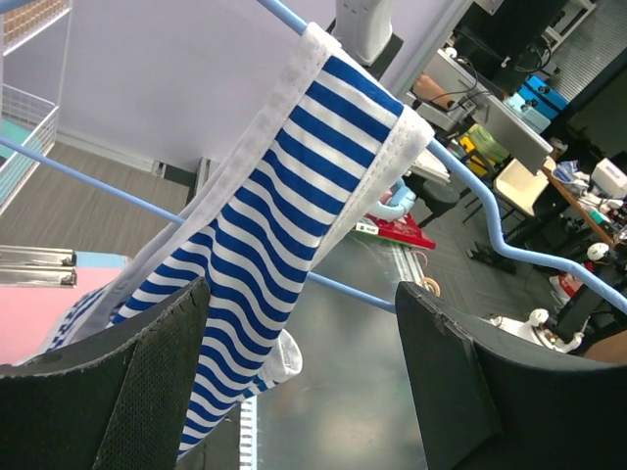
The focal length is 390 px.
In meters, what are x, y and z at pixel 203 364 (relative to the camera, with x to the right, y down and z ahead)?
(-0.046, 0.053, 0.158)

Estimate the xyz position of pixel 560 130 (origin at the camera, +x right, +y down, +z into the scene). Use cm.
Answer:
(269.0, -116.1, 415.0)

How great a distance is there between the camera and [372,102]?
119 mm

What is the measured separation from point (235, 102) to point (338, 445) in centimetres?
64.2

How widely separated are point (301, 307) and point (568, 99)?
4741 mm

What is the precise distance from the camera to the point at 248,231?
0.460 feet

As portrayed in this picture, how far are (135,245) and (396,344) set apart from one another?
0.519 meters

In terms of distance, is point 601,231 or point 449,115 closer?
point 449,115

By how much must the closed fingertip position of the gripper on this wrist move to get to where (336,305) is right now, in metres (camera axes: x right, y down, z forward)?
(0.047, 0.116, 0.610)

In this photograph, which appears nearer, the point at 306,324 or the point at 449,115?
the point at 306,324

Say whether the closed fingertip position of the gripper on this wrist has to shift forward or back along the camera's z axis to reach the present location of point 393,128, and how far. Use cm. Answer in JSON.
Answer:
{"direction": "back", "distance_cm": 3.0}

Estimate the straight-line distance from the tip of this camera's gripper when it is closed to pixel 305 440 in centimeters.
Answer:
47.7

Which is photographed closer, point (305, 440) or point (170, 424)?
point (170, 424)

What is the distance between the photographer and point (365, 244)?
3.138 feet

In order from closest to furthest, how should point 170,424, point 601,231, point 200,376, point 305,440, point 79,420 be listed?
point 79,420, point 170,424, point 200,376, point 305,440, point 601,231

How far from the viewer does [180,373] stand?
113mm

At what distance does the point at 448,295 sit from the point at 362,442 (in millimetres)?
2024

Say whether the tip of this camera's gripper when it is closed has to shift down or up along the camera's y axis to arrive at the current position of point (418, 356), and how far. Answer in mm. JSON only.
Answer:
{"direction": "down", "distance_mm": 19}

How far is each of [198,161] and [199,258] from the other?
0.762m

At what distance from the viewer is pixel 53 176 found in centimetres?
62.5

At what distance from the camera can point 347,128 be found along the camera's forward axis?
123 mm

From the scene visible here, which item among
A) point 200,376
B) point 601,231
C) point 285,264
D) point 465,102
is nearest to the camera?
point 285,264

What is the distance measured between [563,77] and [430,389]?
523.7 centimetres

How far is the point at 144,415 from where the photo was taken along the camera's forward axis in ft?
0.287

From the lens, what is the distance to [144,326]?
0.094 metres

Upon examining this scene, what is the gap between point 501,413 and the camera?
71mm

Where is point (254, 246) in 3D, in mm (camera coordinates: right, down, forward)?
(-22, 3, 140)
